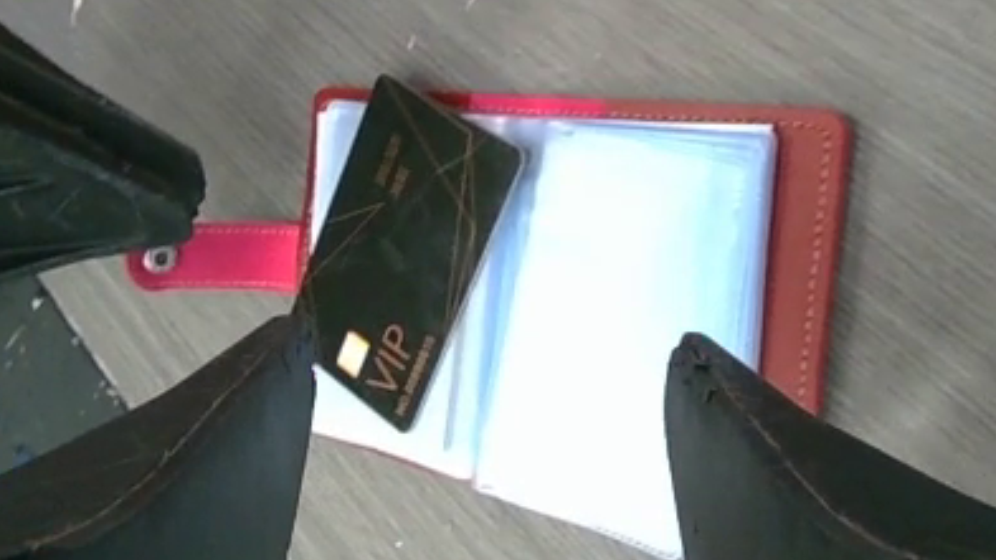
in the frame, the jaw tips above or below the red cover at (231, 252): below
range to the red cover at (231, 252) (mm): 305
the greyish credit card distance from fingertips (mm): 119
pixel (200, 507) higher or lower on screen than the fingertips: lower
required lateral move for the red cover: left
